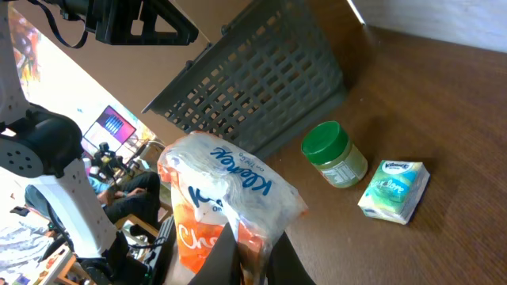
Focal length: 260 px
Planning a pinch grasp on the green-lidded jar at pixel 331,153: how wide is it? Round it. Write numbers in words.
six centimetres
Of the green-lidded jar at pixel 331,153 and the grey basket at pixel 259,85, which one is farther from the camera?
the grey basket
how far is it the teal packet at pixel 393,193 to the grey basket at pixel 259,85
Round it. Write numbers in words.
thirty-four centimetres
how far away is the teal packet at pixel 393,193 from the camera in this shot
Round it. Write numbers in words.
twenty-nine centimetres
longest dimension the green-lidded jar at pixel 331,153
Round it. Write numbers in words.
ten centimetres
